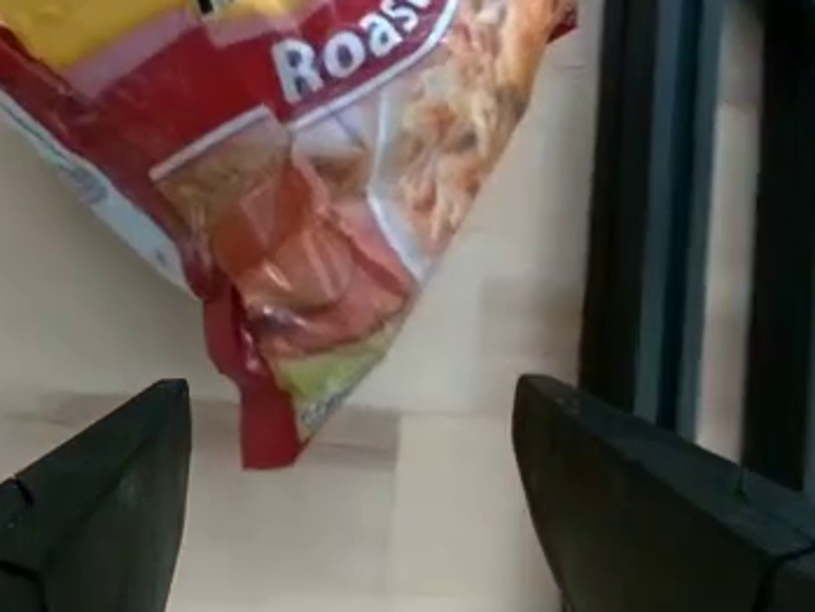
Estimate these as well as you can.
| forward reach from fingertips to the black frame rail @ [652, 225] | 0.078 m |
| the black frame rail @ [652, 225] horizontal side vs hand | right |
